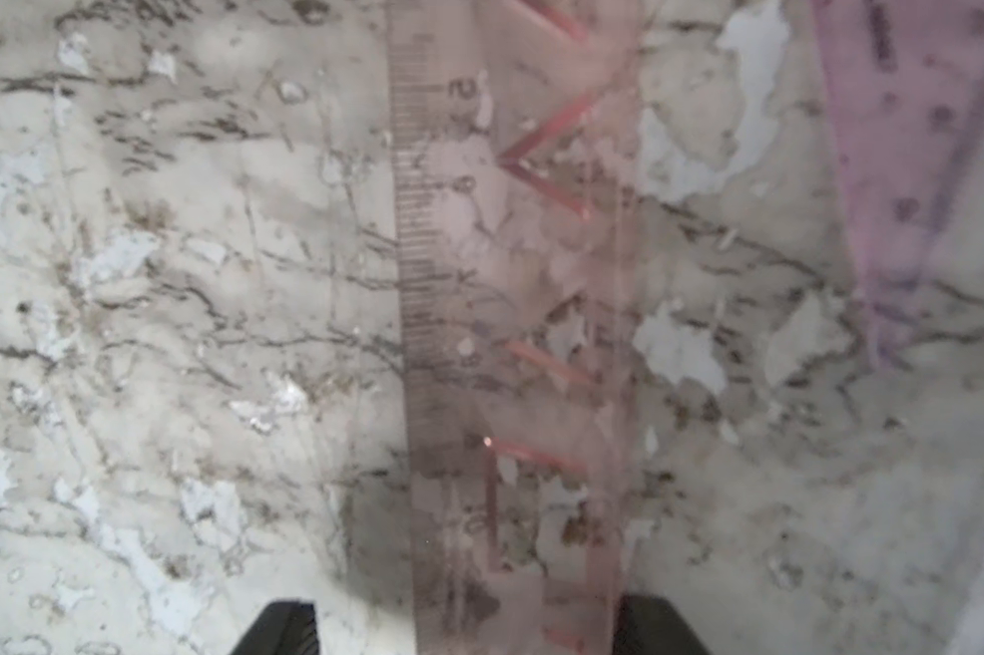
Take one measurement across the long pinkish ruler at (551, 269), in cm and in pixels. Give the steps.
Physical size ~ 3.2 cm
Edge pixels: (397, 269), (637, 269)
Size in pixels = 637 - 397 = 240 px
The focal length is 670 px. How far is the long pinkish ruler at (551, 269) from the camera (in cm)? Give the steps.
Depth = focal length * physical size / size in pixels = 670 * 3.2 / 240 = 8.9 cm
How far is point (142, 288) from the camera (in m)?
0.103
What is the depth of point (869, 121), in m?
0.078
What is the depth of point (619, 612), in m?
0.098
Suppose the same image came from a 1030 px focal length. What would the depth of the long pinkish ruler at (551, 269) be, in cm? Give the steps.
Depth = focal length * physical size / size in pixels = 1030 * 3.2 / 240 = 13.7 cm
